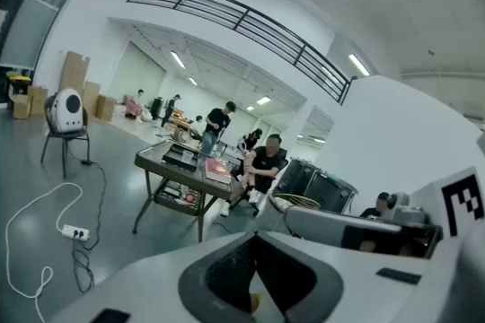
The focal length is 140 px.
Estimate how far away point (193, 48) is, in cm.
274.5
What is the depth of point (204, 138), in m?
2.822
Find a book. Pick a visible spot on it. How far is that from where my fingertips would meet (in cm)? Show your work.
Where the fingertips would meet: at (260, 230), depth ≈ 11.0 cm
Book: at (216, 170), depth ≈ 91.0 cm
Ahead = object depth − fingertip depth = 91.0 − 11.0 = 80.0 cm
Right of the fingertips ≈ -24.6 cm
Down from the fingertips ≈ -3.9 cm
Distance = √(ahead² + right² + down²) = √(80.0² + (-24.6)² + (-3.9)²) = 83.8 cm
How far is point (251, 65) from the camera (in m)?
2.469
